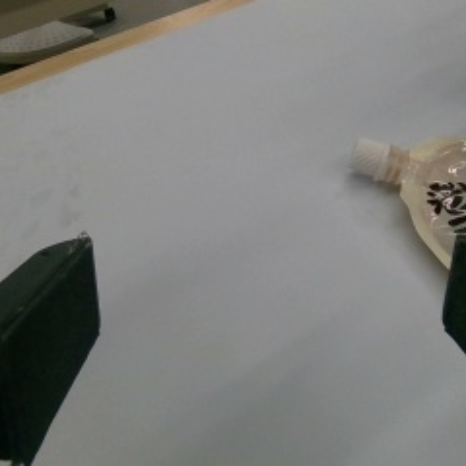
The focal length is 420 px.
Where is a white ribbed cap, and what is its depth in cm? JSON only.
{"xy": [371, 150], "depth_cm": 21.2}
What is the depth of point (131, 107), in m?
0.304
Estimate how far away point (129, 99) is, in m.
0.313
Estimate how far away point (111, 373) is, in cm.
17.1
